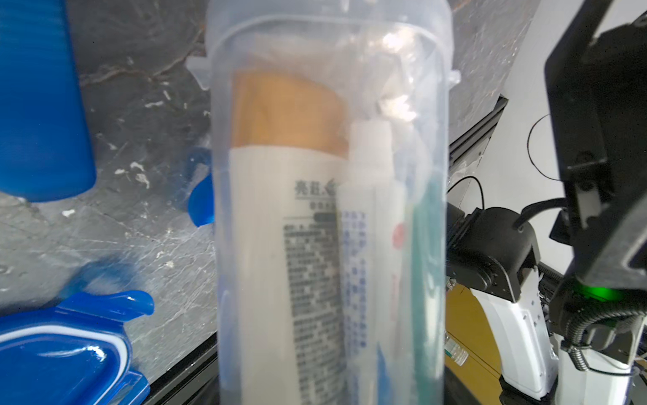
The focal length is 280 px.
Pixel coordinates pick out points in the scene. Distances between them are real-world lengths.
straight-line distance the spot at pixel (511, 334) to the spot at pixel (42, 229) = 41.1 centimeters
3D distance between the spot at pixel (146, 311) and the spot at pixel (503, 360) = 42.3 centimeters
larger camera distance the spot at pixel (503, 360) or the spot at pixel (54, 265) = the spot at pixel (503, 360)
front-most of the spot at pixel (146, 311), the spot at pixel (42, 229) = the spot at pixel (42, 229)
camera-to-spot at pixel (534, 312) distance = 30.4 centimeters
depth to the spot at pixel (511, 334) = 32.1 centimeters
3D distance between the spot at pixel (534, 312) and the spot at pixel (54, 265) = 40.2 centimeters
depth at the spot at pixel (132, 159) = 11.5 centimeters
